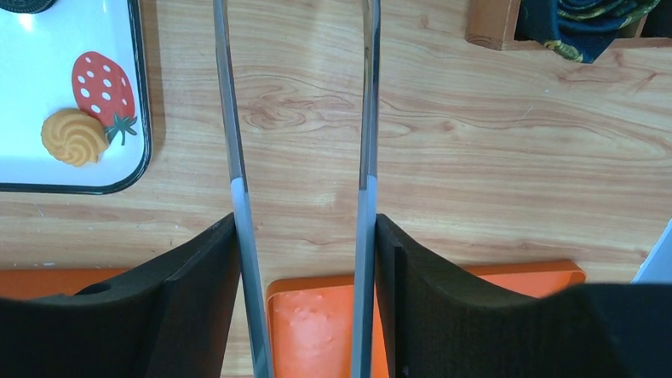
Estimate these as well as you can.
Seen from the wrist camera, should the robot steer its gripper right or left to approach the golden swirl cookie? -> left
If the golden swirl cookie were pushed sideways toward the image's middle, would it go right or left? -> right
